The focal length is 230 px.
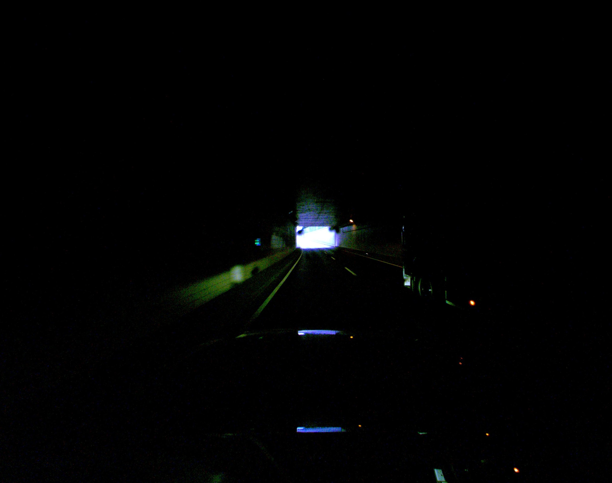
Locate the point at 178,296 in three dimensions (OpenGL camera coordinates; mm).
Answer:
(-2383, -1003, -4149)

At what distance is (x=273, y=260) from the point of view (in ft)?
46.7

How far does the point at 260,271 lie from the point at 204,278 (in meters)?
5.42

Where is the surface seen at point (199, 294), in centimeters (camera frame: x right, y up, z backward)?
(-240, -118, -498)

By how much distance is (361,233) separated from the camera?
29.3 metres

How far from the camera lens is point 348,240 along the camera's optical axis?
38342 millimetres

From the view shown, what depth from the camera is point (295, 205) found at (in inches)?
783

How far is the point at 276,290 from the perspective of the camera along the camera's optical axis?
7.26 metres

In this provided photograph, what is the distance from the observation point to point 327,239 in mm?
68320

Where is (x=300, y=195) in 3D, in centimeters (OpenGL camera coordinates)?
(-71, 305, -1599)

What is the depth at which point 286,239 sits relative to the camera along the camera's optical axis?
2199 cm

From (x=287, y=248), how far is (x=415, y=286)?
59.4ft

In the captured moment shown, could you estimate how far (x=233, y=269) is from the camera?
7.14m

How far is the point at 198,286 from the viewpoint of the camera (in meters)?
4.92
